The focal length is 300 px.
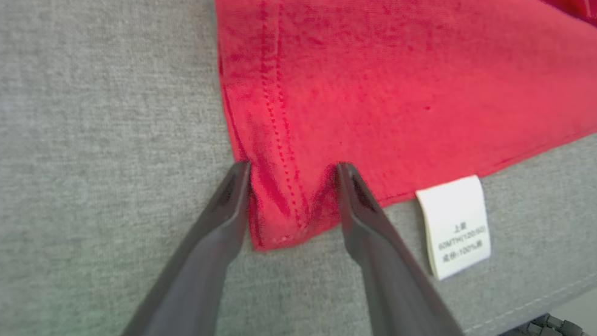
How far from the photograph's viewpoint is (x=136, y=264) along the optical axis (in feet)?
0.265

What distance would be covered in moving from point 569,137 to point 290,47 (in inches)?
5.87

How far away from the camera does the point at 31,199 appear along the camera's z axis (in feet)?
0.239

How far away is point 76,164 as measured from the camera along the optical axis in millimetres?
77

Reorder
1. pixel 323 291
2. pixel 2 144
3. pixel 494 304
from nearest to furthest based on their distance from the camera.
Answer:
pixel 2 144 < pixel 323 291 < pixel 494 304

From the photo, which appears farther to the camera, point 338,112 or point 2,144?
point 338,112

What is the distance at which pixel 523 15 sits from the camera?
13.2 centimetres

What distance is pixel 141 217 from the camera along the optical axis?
8.2 centimetres

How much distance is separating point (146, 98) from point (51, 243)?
46mm

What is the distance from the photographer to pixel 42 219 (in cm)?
7.3

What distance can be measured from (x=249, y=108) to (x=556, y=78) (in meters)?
0.158

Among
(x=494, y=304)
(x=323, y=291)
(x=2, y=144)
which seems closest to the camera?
(x=2, y=144)

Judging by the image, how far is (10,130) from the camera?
7.2cm

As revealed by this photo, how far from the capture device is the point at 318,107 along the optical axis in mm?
106

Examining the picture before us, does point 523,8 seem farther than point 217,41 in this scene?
Yes

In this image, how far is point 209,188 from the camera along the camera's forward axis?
8.8 cm

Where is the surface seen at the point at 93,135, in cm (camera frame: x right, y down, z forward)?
(-5.7, -0.9, 7.9)

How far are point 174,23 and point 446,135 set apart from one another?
4.38 inches

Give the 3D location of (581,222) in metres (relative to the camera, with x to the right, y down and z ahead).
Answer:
(0.137, 0.027, 0.145)

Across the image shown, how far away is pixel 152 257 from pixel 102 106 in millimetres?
45

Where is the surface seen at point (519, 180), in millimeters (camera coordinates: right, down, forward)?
(99, 5, 136)

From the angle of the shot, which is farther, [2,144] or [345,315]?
[345,315]
